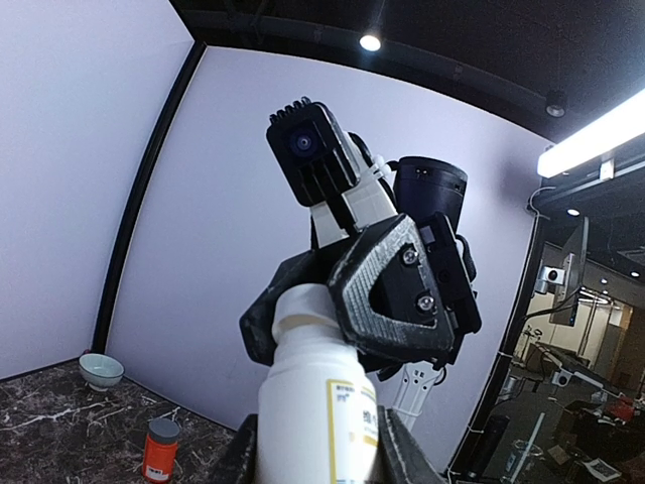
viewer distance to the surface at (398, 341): 11.2 centimetres
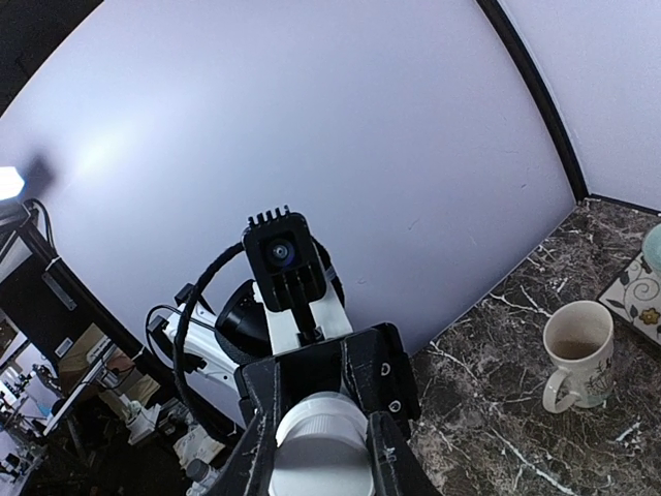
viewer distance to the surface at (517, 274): 66.0 centimetres
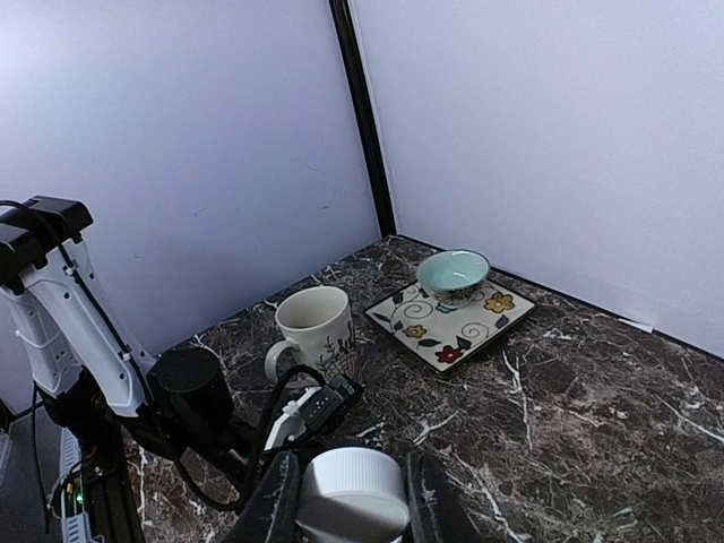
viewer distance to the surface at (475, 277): 60.3 centimetres
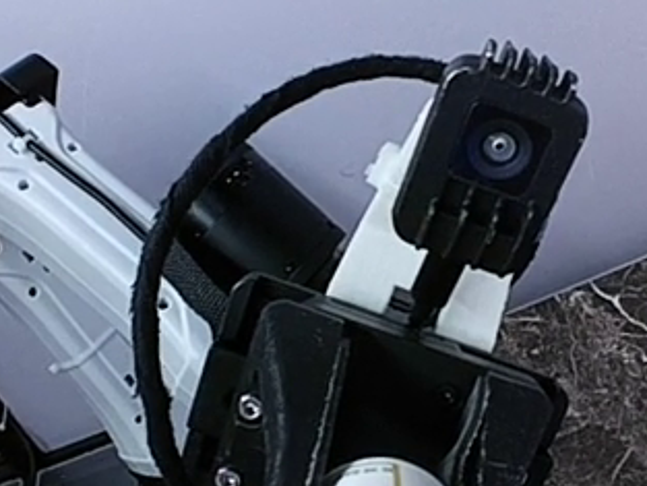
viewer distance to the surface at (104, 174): 34.5 centimetres
